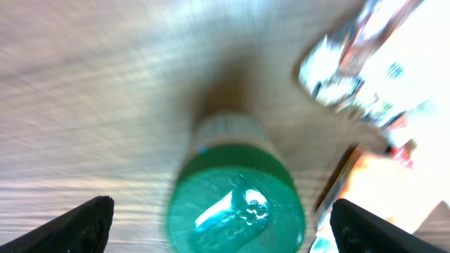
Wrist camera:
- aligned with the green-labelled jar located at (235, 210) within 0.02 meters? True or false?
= True.
